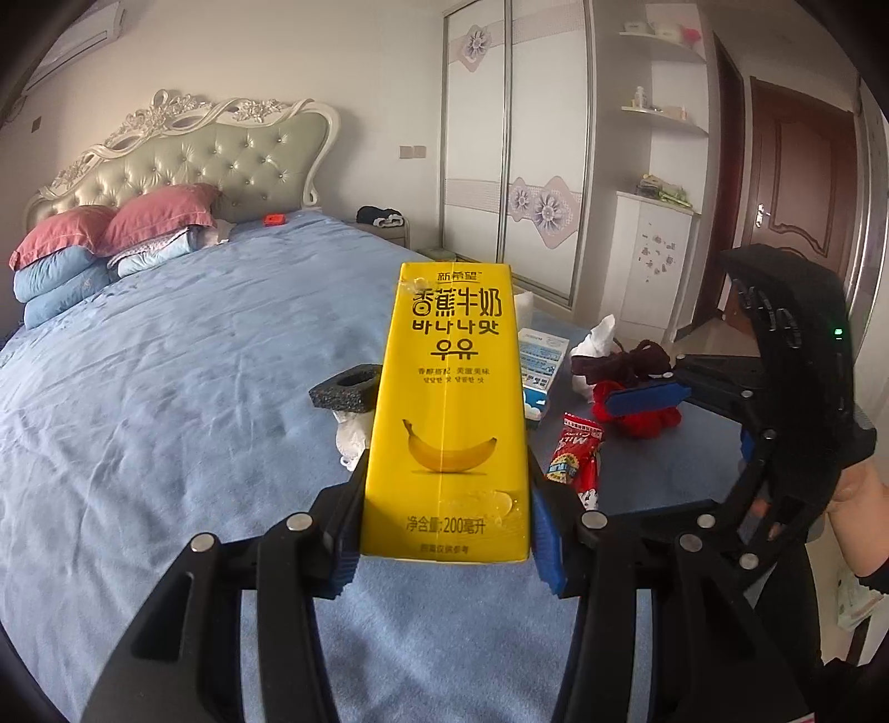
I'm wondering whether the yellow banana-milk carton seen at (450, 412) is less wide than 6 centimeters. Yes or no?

Yes

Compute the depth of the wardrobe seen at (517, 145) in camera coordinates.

I'd say 153.0 centimeters.

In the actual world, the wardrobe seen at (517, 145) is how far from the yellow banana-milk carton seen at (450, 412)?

Best guess: 192.8 centimeters.

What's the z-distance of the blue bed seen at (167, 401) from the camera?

Close to 28.6 centimeters.

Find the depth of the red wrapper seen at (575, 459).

It's 20.0 centimeters away.

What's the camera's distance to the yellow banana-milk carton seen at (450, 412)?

Somewhere near 10.4 centimeters.

